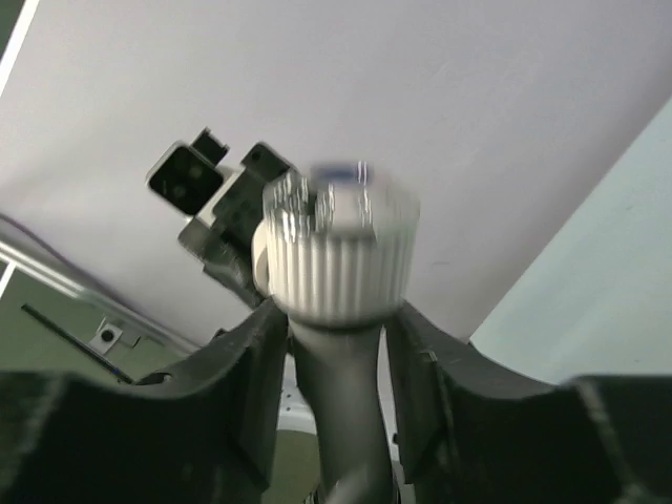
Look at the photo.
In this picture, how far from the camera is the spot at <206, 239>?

Approximately 254 mm.

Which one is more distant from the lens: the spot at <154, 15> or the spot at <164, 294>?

That's the spot at <164, 294>.

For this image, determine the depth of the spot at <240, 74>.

About 667 mm.

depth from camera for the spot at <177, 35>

Somewhere near 645 mm.

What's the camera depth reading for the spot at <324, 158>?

Estimated at 715 mm.

